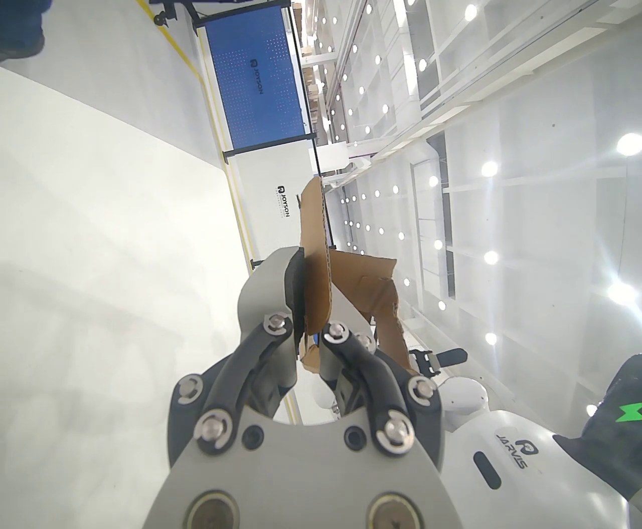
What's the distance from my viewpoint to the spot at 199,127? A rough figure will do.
Roughly 233 cm.
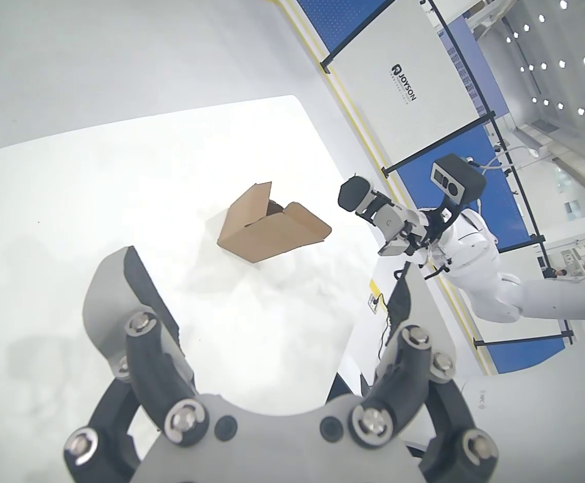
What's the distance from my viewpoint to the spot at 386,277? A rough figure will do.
Roughly 229 cm.
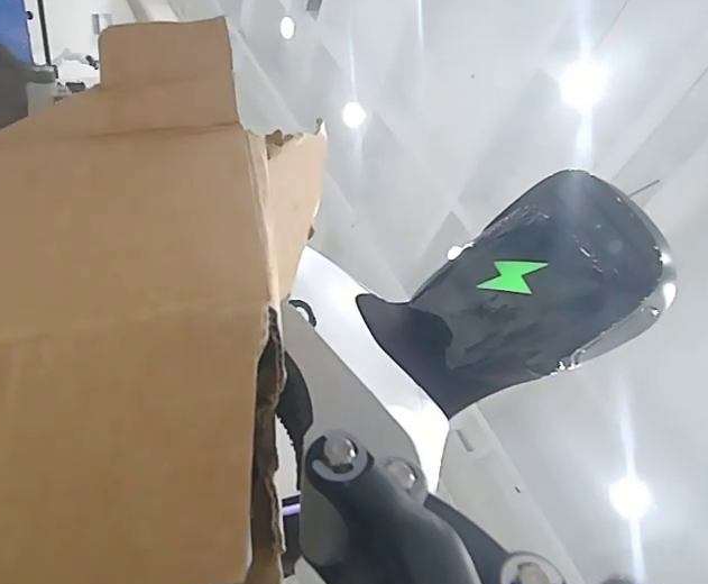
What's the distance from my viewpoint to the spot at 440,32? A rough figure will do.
Roughly 480 cm.
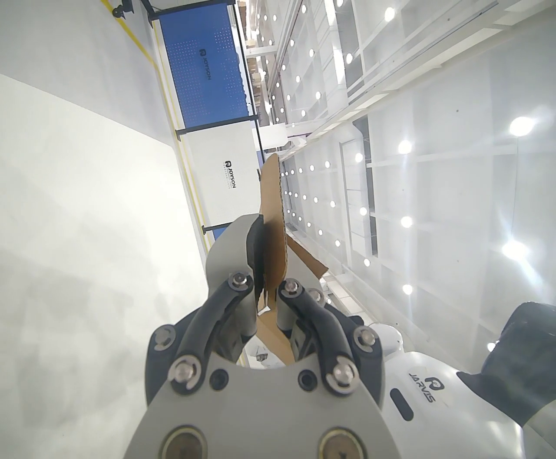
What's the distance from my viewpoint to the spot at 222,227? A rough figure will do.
Roughly 326 cm.
